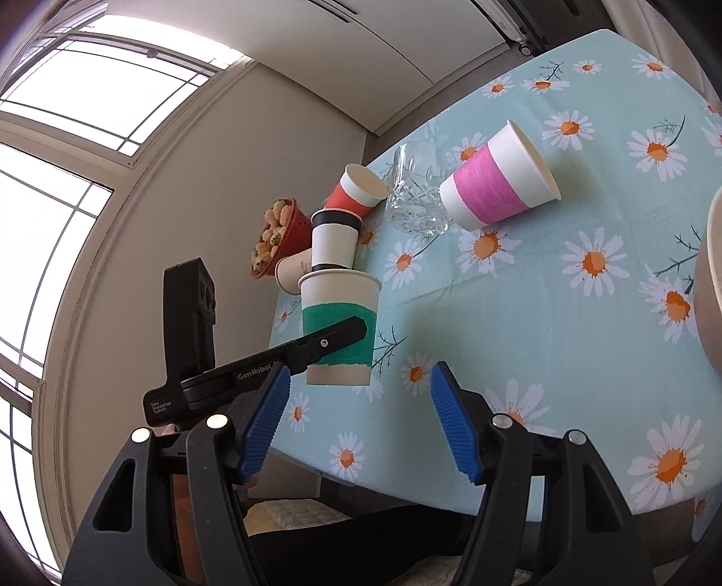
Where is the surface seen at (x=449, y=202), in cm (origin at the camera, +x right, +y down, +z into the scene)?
(7.8, -8.3, 21.7)

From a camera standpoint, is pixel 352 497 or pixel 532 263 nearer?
pixel 532 263

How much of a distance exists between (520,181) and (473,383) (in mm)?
159

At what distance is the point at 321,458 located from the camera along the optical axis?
1.013ft

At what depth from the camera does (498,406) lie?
175mm

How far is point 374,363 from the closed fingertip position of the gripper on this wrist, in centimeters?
17.2

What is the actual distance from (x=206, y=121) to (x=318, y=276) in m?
1.090

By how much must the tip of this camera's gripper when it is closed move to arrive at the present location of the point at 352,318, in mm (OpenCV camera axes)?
(-5, -22, 80)

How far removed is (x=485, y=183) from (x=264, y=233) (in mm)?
498

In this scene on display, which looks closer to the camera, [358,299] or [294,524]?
[358,299]

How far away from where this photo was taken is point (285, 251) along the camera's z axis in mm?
497

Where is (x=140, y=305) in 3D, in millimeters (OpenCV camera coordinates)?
(-601, 17, 595)

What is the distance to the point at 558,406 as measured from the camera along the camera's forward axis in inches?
5.47

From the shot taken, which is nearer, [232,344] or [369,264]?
[369,264]

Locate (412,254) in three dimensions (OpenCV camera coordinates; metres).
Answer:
(0.063, -0.052, 0.310)

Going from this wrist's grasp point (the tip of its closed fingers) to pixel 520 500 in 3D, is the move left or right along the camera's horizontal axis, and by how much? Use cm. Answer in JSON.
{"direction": "right", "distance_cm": 3.6}

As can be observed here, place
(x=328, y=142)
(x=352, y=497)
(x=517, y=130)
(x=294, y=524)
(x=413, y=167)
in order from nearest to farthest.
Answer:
(x=517, y=130), (x=413, y=167), (x=294, y=524), (x=352, y=497), (x=328, y=142)

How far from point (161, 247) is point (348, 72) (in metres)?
1.272

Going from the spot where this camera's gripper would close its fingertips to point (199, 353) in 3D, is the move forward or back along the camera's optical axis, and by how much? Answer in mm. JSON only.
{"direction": "forward", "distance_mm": 33}

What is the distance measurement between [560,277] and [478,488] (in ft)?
0.559

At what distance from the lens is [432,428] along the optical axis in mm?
213

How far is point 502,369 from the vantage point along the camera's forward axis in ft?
0.603

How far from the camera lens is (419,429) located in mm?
222

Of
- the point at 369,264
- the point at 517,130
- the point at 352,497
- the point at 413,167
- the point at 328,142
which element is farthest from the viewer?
the point at 328,142

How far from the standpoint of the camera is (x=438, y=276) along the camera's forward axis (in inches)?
10.57

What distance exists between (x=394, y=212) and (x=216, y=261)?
70.1 cm

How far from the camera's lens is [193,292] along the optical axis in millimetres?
168
